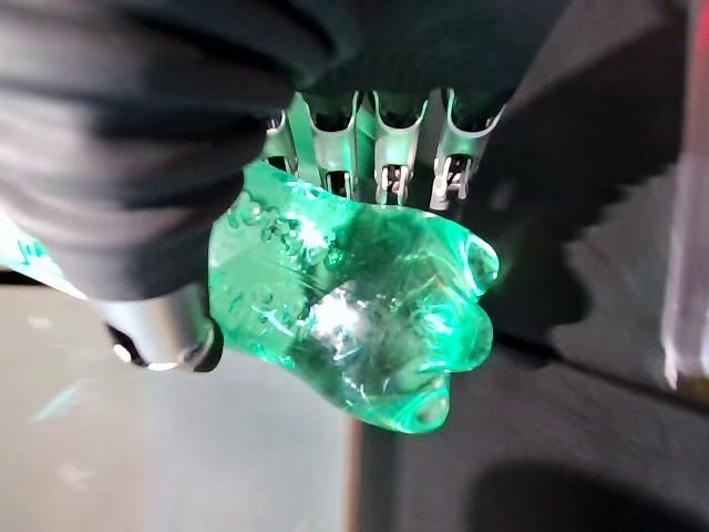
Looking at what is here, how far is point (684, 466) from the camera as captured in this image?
154 millimetres

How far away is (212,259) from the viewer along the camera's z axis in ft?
0.42

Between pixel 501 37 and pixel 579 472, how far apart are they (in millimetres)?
206

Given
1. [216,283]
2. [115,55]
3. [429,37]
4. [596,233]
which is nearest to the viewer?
[115,55]

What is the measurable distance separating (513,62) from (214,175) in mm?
62

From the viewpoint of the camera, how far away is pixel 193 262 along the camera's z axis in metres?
0.07

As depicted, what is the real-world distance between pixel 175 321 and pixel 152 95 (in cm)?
5.1

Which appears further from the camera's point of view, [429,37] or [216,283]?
[216,283]

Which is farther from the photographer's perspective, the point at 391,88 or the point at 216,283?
the point at 216,283

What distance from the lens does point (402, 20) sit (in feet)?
0.18

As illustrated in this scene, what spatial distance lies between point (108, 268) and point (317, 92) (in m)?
0.05

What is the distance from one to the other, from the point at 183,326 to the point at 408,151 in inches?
3.99

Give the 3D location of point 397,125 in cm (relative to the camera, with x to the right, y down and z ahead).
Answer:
(2.1, -5.5, 12.3)

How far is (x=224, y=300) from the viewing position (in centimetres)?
12.8

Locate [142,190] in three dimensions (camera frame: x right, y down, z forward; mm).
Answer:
(-29, -14, 52)

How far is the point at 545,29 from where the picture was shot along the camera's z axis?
0.200ft

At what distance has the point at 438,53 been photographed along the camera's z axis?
65 mm

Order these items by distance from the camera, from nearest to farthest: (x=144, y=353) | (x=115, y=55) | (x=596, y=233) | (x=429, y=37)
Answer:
(x=115, y=55), (x=429, y=37), (x=144, y=353), (x=596, y=233)

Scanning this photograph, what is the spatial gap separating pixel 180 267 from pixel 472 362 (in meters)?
0.10

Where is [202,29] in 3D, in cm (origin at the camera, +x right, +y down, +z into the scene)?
(-1.7, -3.1, 4.3)

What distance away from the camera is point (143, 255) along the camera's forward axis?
0.06m

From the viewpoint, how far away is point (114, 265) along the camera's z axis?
6.2cm
